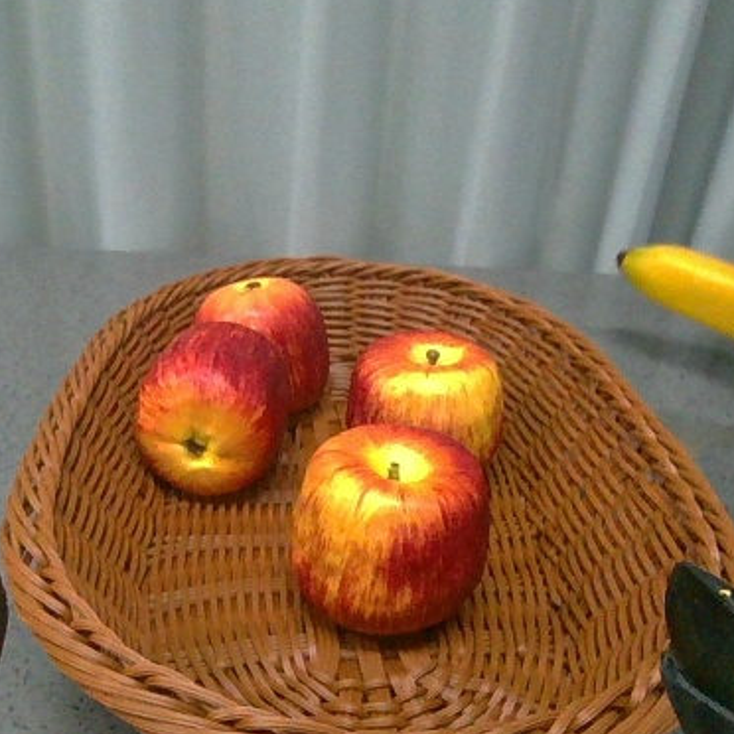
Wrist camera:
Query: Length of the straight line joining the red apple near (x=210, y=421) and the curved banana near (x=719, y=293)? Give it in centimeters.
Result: approximately 31 cm
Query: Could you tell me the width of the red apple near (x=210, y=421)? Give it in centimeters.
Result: approximately 6 cm
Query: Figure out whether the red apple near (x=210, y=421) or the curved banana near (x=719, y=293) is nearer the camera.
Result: the red apple
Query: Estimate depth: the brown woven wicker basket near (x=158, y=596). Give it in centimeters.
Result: approximately 29 cm
